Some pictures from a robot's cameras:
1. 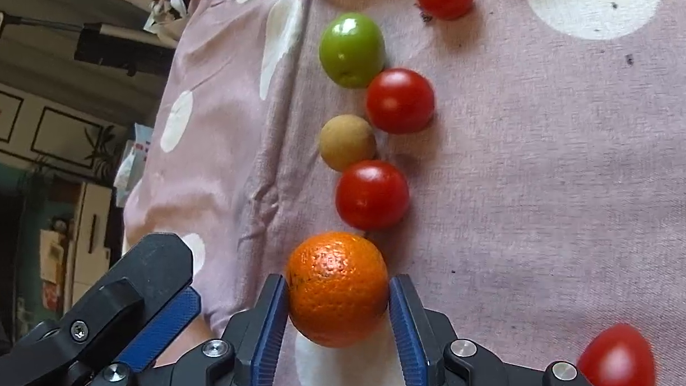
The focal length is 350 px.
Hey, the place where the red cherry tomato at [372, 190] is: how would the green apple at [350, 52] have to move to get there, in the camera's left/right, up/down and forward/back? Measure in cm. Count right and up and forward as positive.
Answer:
(+0.7, -6.5, -2.4)
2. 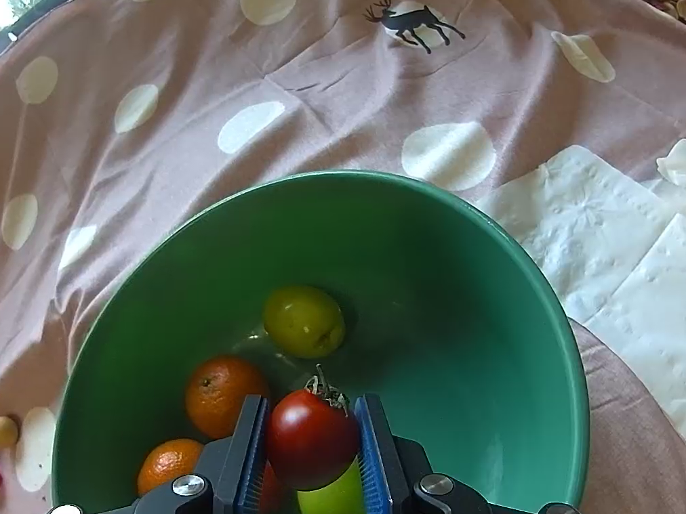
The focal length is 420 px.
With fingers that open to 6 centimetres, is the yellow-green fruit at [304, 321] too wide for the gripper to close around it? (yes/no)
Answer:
No
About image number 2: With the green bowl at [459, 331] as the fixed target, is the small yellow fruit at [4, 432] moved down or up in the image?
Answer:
up
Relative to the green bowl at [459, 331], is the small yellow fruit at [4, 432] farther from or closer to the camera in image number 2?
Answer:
farther
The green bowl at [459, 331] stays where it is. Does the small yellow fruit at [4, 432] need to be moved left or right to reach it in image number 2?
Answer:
right
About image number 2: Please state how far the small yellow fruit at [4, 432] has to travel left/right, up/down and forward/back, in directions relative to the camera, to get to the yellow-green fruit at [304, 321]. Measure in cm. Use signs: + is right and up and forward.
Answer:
(+25.7, +10.1, -7.2)
